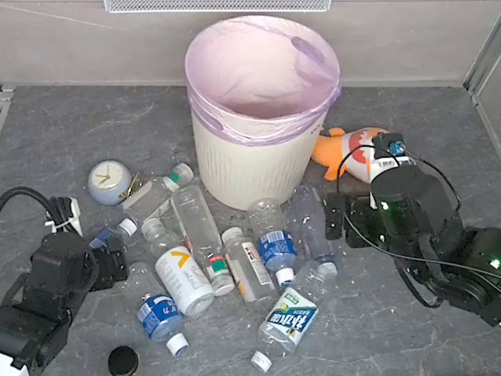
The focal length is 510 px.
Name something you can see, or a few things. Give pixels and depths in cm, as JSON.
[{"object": "cream ribbed waste bin", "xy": [235, 174], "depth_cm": 90.9}, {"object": "pink plastic bin liner", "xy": [252, 81], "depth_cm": 101.5}, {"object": "small round white clock", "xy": [108, 178], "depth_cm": 101.0}, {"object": "tall clear green-cap bottle", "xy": [190, 206], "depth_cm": 101.0}]
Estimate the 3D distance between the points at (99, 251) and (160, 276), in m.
0.190
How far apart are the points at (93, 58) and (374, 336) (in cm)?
82.6
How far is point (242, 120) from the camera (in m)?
0.778
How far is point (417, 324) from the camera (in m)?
0.873
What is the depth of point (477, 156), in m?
1.107
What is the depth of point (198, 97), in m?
0.809
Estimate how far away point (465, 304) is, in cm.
48.9
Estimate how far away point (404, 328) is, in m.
0.872
